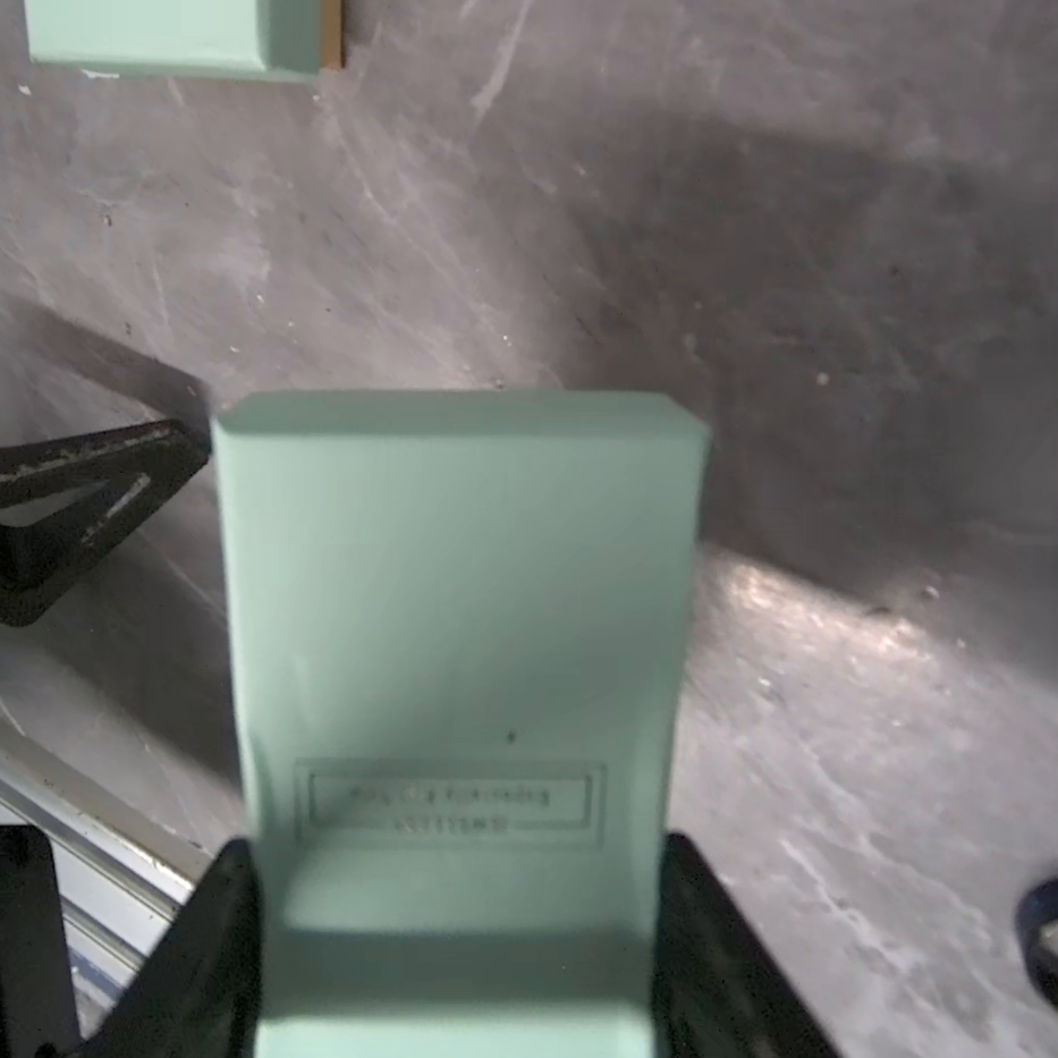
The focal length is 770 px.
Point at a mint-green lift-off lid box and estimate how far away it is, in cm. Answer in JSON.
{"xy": [455, 535], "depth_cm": 8.4}
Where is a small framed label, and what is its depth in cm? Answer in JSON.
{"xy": [471, 805], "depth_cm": 8.9}
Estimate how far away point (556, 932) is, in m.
0.090
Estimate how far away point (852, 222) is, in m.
0.115
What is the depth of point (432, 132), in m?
0.138
